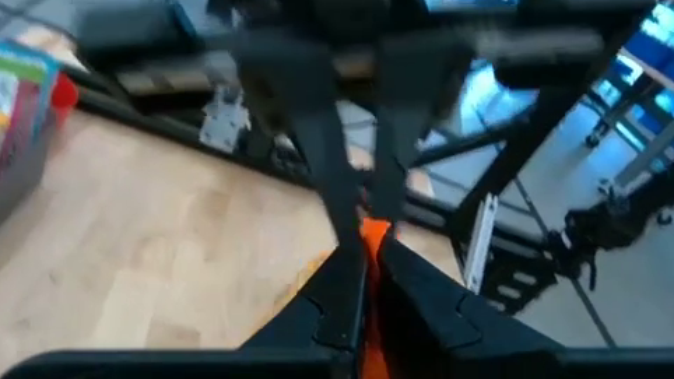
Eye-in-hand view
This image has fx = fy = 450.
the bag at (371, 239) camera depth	10.2 cm
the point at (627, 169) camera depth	389.2 cm
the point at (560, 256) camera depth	85.0 cm
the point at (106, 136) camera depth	58.9 cm
